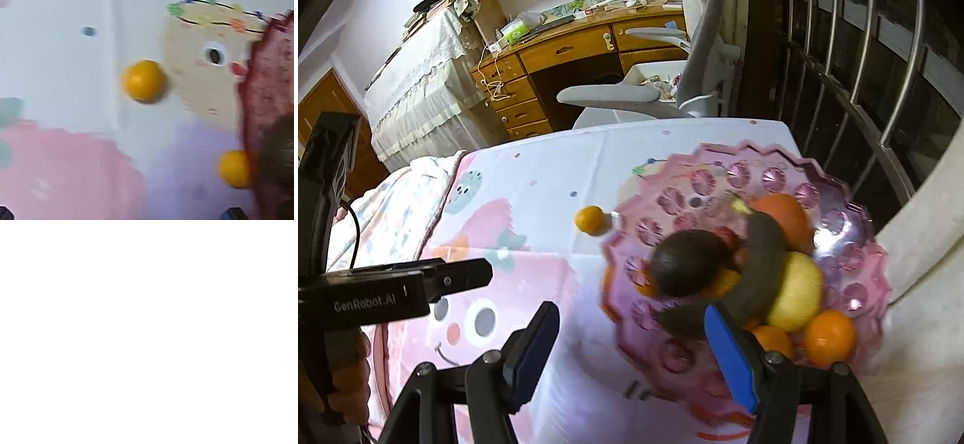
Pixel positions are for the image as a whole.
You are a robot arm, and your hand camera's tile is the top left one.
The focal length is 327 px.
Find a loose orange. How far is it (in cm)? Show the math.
Position in the image: (143, 80)
Edges: (125, 94), (164, 72)
Apparent size = sqrt((164 - 125)**2 + (94 - 72)**2) = 45 px
Real size ~ 3.8 cm
Depth = focal length * real size / apparent size = 327 * 3.8 / 45 = 27.6 cm
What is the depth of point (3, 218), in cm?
10.8
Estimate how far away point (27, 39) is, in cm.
28.0
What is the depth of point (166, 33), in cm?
31.3
